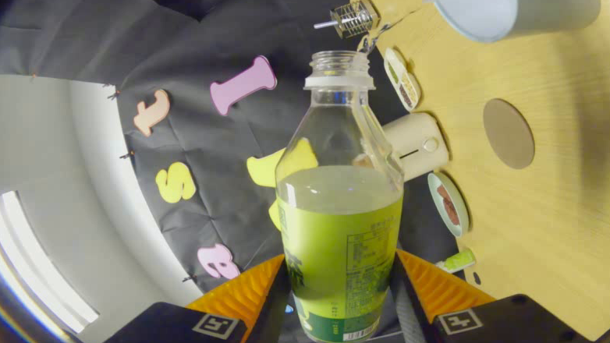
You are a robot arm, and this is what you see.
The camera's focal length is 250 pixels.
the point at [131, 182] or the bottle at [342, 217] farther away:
the point at [131, 182]
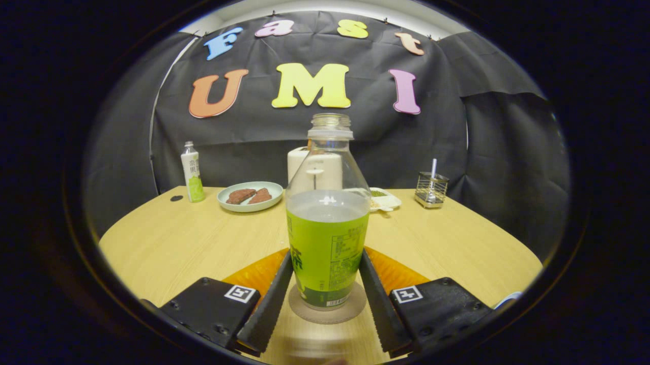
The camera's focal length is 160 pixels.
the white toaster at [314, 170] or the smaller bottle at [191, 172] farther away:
the smaller bottle
